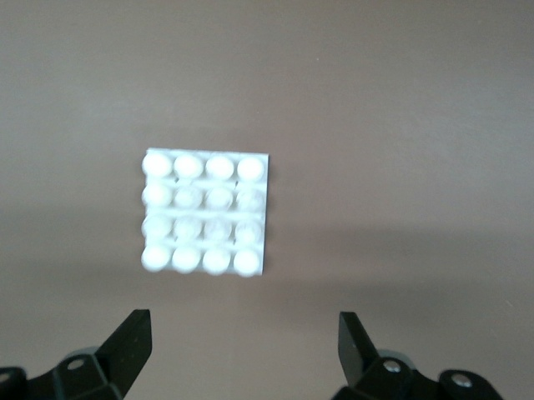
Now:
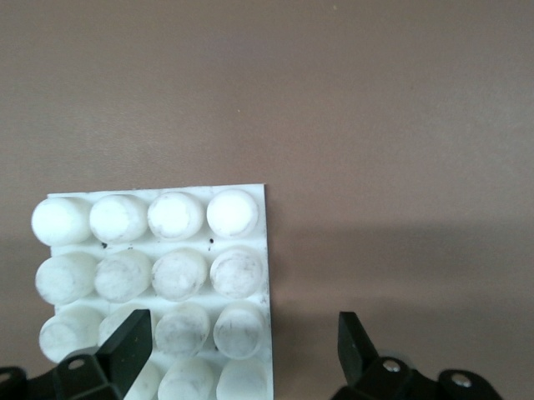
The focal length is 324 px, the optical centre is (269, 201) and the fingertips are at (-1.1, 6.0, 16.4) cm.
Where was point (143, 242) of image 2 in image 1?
[201, 179]
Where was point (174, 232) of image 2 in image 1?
[218, 177]
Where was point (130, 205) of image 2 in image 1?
[196, 160]
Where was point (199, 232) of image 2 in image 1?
[231, 177]
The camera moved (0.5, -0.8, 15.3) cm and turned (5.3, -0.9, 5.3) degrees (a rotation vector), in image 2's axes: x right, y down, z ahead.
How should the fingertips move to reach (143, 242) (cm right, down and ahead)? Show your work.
Same point in image 1: (201, 179)
Lens distortion: small
Without the rotation = (201, 179) rotated by (-5.3, 0.9, -5.3) degrees = (206, 215)
Parallax in x = 206 - 143 = 63 px
Pixels from centre = 206 - 269 = -63 px
Depth = (focal length * move right - pixels from centre * move ahead) / parallax = (324 * 0.5 - (-63) * 15.3) / 63 = (162 - (-963.9)) / 63 = 1125.9 / 63 = 17.9 cm
Right of the camera = (x - centre x) * depth / focal length = (143 - 269) * 17.9 / 324 = -7.0 cm
Down from the camera = (y - centre y) * depth / focal length = (242 - 201) * 17.9 / 324 = 2.3 cm
Offset = (right, down, depth) - fingertips = (-7.0, 2.3, 17.9) - (-1.1, 6.0, 16.4) = (-5.9, -3.7, 1.5) cm
Would the fingertips close on that exact spot? no
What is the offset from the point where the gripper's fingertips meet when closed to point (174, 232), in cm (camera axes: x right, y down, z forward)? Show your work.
Same point in image 1: (218, 177)
Lens distortion: small
Without the rotation = (218, 177) rotated by (-5.3, 0.9, -5.3) degrees = (223, 212)
Parallax in x = 223 - 174 = 49 px
Pixels from centre = 223 - 269 = -46 px
Depth = (focal length * move right - pixels from centre * move ahead) / parallax = (324 * 0.5 - (-46) * 15.3) / 49 = (162 - (-703.8)) / 49 = 865.8 / 49 = 17.7 cm
Right of the camera = (x - centre x) * depth / focal length = (174 - 269) * 17.7 / 324 = -5.2 cm
Down from the camera = (y - centre y) * depth / focal length = (232 - 201) * 17.7 / 324 = 1.7 cm
Offset = (right, down, depth) - fingertips = (-5.2, 1.7, 17.7) - (-1.1, 6.0, 16.4) = (-4.1, -4.3, 1.3) cm
Would the fingertips close on that exact spot? no
